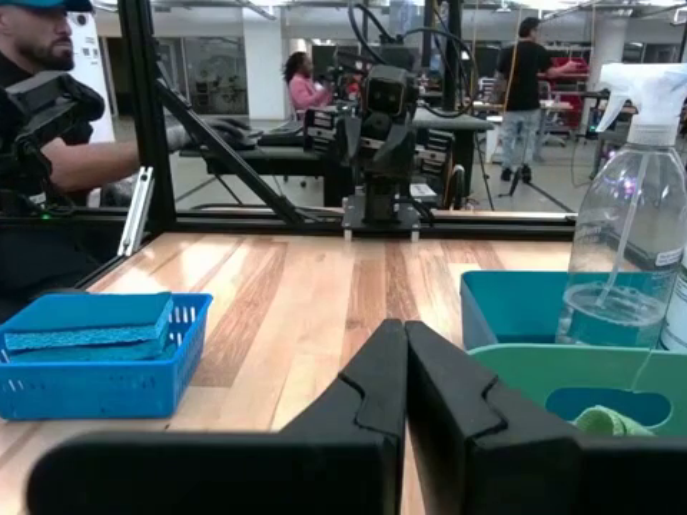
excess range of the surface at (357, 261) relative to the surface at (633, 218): 0.30 m
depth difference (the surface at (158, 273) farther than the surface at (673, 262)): 0.26 m
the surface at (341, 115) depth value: 0.58 m
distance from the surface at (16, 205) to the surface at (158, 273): 0.37 m
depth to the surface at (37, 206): 0.81 m
